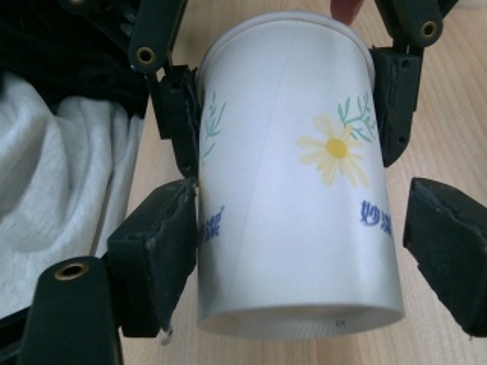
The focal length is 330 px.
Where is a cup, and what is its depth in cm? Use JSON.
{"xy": [299, 272], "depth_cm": 6.7}
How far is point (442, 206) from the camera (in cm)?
7.8
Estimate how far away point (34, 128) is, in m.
0.208
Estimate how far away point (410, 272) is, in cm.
17.4
